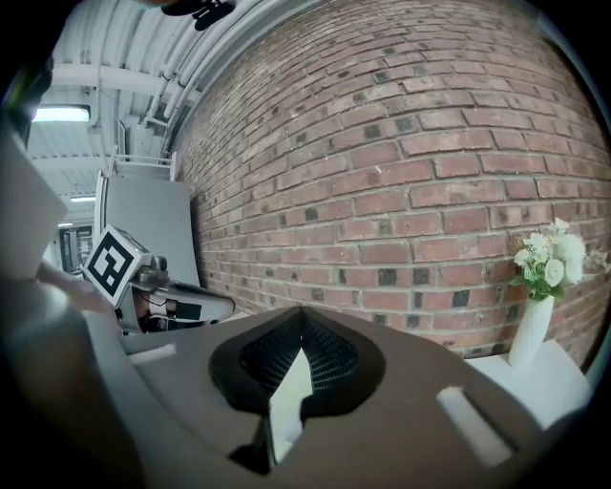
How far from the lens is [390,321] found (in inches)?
12.02

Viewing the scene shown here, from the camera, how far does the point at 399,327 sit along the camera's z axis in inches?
11.58

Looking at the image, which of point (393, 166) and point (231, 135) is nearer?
point (393, 166)

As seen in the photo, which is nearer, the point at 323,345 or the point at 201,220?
the point at 323,345

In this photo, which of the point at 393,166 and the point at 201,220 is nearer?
the point at 393,166

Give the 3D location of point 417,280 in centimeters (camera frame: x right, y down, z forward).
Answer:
(25.5, 9.0, 27.1)

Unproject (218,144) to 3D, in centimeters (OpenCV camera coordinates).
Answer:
(-47.9, -53.2, 64.6)

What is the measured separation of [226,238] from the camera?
64.3cm

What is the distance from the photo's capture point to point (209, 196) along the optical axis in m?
0.717

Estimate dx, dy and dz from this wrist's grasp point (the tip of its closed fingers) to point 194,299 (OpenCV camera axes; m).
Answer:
(-0.123, 0.017, 0.033)

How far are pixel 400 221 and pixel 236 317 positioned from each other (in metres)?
0.742

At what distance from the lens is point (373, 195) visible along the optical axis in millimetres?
305

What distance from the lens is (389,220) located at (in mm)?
294

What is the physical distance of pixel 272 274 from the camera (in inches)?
19.71

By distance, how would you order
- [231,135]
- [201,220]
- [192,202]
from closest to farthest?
[231,135] < [201,220] < [192,202]

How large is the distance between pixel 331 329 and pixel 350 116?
45.2cm

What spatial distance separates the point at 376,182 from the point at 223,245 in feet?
2.276

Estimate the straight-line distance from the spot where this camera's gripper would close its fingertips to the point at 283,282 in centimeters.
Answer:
38.7

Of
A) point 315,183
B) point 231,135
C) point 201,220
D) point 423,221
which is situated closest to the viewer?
point 423,221

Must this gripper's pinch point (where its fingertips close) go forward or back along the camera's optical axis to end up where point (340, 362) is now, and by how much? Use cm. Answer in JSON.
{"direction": "back", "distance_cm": 4.6}

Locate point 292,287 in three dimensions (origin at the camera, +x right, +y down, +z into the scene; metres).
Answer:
(-0.039, 0.152, 0.457)

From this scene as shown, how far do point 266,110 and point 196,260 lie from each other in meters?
1.055

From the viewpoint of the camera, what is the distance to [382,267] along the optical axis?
312 mm

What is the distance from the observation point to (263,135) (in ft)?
1.514

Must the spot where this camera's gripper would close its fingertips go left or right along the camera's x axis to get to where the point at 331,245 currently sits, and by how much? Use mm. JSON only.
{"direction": "right", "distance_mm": 79}

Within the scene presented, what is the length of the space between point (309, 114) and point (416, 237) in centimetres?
45.2

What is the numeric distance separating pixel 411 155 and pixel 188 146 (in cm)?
159.5
